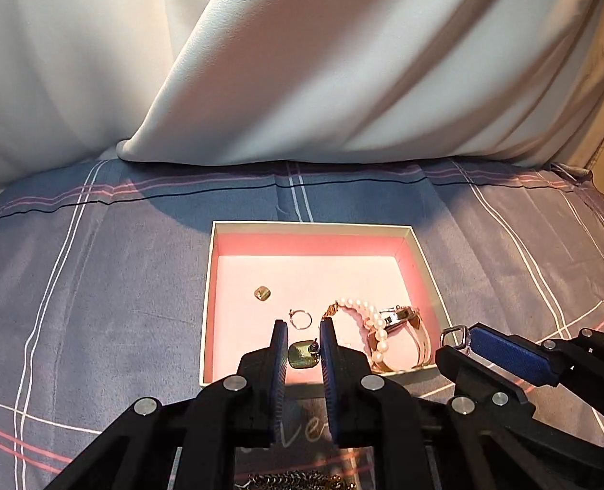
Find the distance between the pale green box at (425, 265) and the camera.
The pale green box at (425, 265) sits about 10.2in away.
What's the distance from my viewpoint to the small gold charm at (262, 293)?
Close to 10.6in.
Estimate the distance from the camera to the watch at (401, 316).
It's 9.3in away.
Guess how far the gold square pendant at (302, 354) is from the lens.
It's 4.7in away.
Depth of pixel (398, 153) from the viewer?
It's roughly 14.4in from the lens.
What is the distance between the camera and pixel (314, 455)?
7.1in from the camera.
